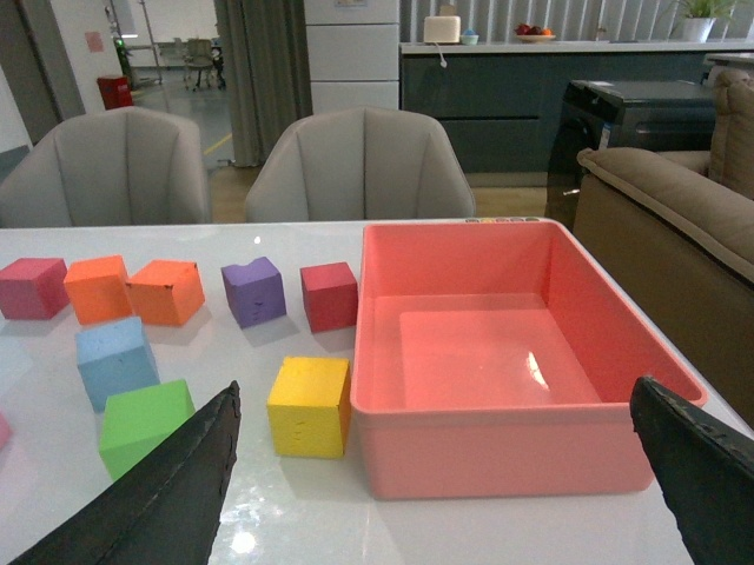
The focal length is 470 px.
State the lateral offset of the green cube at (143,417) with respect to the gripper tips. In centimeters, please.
From here, 19.3 centimeters left.
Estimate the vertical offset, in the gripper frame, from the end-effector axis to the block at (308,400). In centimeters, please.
It's 20.1 centimeters down.
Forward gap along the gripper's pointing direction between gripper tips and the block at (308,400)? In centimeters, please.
Still 20.8 centimeters.
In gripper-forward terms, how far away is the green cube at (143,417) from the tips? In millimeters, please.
Roughly 189 millimeters.
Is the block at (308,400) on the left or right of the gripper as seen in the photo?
Confirmed: left.
